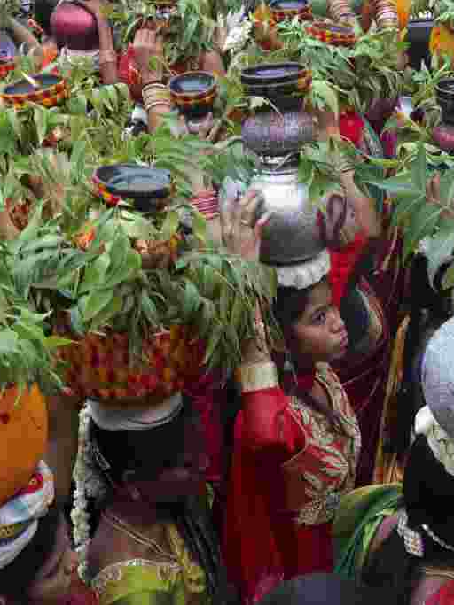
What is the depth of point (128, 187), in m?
2.090
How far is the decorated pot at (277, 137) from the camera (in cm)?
277.7
